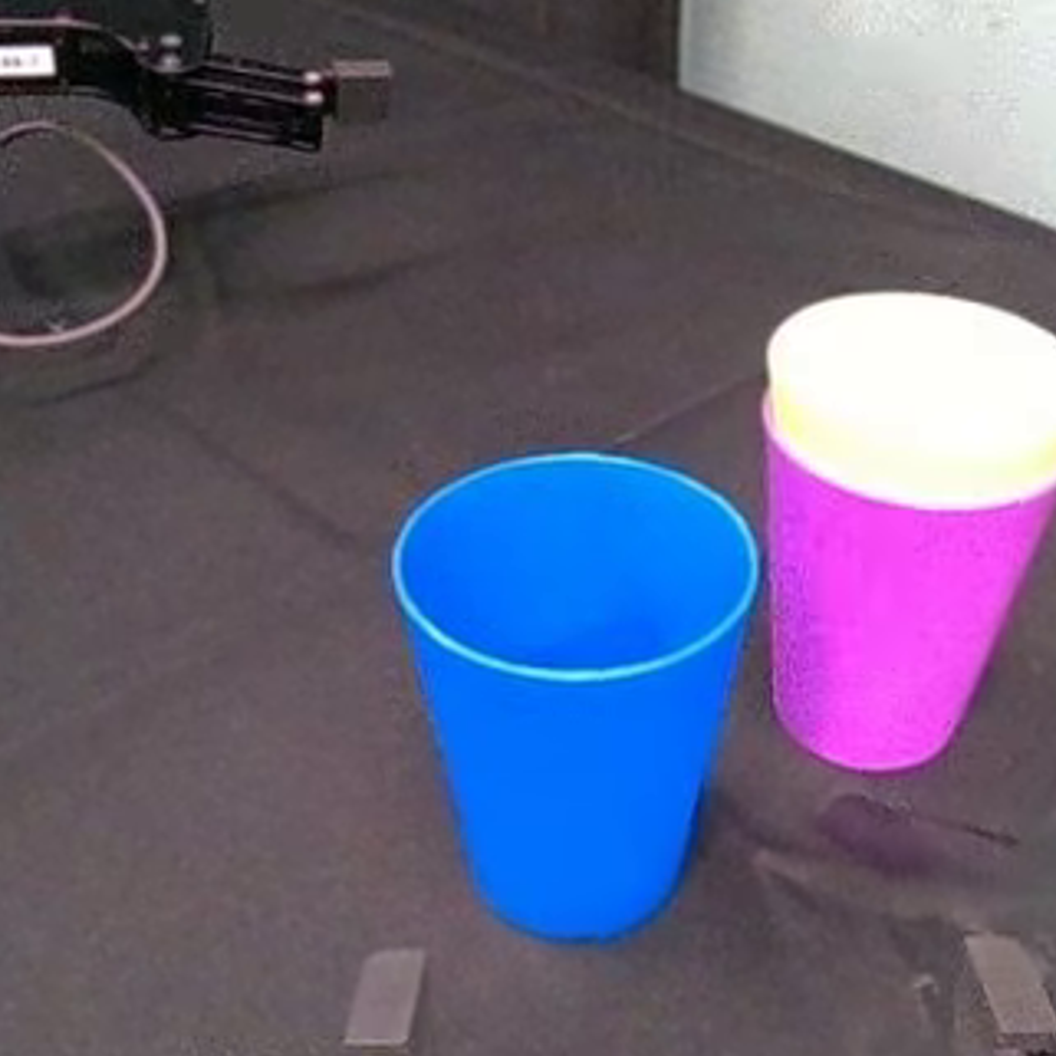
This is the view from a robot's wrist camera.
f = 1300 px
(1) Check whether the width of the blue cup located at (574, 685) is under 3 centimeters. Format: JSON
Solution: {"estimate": false}
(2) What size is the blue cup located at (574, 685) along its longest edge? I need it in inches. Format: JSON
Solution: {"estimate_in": 3.6}
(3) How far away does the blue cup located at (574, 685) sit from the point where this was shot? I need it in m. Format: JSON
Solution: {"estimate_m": 0.202}
